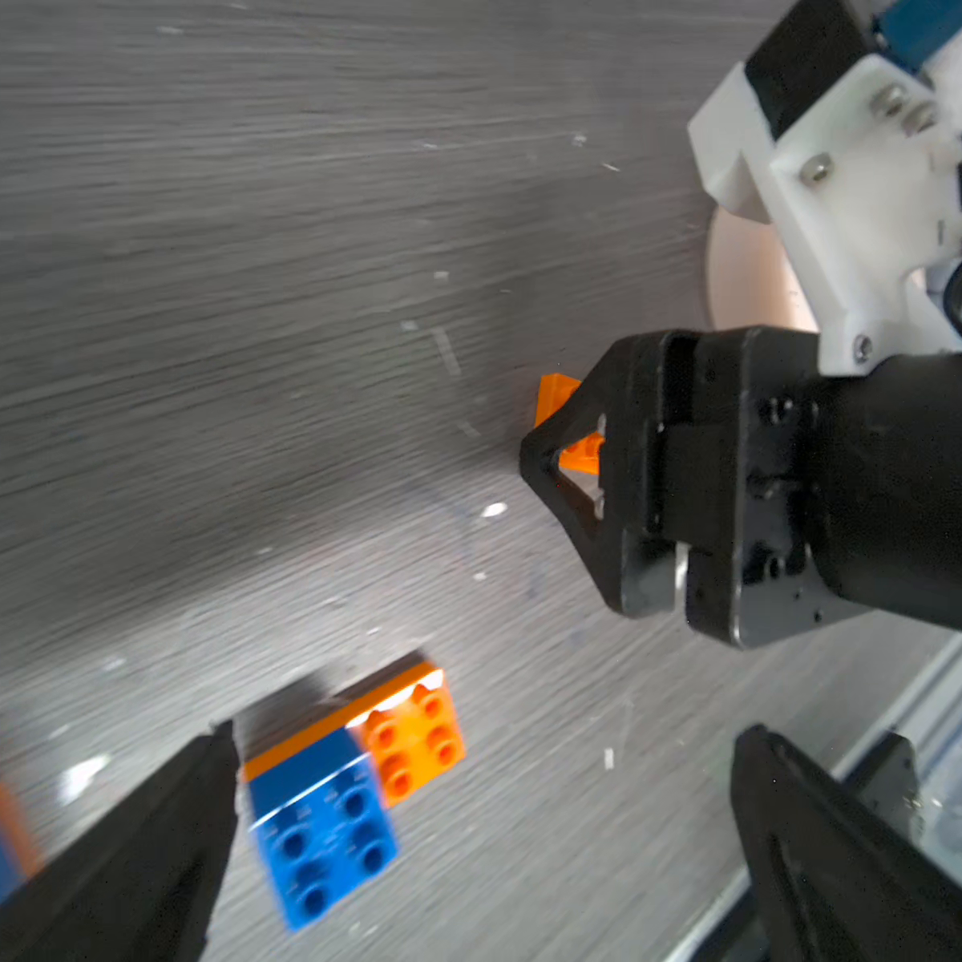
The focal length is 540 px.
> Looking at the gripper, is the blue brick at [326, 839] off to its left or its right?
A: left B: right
A
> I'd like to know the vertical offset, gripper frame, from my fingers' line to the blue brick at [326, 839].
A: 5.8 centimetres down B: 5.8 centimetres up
A
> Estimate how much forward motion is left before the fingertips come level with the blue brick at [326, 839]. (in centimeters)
2.2 centimetres
